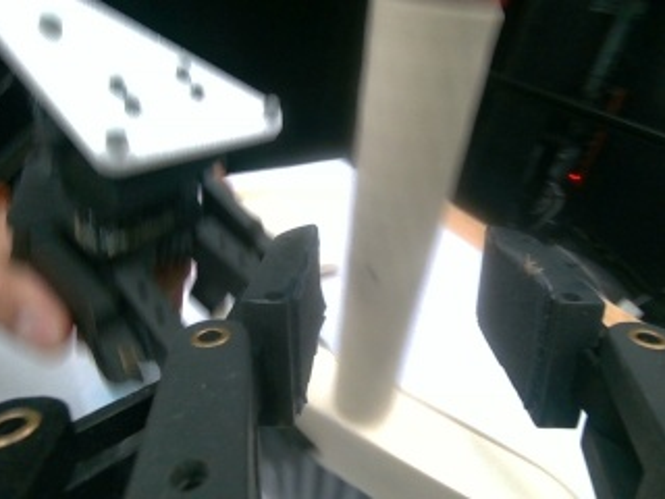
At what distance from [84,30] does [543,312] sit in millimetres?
149

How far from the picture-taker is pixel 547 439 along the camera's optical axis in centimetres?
32.3

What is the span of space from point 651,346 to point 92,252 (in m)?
0.163

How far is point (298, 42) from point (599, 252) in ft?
4.897

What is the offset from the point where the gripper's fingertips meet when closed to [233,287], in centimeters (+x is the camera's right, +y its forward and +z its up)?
(-5.9, 8.6, -1.0)

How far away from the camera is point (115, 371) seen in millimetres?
147

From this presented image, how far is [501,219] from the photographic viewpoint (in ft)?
5.894

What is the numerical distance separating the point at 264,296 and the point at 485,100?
5.321 ft

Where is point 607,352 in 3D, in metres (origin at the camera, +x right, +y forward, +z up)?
(0.043, 0.067, -0.016)

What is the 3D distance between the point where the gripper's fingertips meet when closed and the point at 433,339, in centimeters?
30.7

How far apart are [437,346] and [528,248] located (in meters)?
0.321

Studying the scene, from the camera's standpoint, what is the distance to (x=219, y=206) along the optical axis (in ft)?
0.644

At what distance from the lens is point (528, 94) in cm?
132.0

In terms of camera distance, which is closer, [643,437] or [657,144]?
[643,437]

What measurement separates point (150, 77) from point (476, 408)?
31.1cm

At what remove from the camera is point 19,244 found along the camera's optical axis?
0.153 m

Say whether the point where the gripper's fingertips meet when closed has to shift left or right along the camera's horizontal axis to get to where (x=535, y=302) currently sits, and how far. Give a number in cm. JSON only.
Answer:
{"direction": "right", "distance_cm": 1.9}

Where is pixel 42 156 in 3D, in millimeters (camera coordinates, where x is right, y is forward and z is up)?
(-97, 157, 31)

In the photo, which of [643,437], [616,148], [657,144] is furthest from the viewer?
[616,148]

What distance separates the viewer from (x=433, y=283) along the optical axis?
47.4 centimetres

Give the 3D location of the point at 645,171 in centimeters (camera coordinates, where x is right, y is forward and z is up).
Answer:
(113.7, 155.3, 28.4)

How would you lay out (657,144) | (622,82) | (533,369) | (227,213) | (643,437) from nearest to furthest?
(643,437), (533,369), (227,213), (657,144), (622,82)

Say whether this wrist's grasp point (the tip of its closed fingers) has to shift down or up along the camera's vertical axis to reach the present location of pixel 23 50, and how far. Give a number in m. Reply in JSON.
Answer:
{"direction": "up", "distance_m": 0.061}

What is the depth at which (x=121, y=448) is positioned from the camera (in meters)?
0.069

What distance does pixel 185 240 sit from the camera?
0.193 metres

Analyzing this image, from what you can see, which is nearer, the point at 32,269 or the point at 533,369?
the point at 533,369

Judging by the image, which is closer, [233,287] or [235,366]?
[235,366]
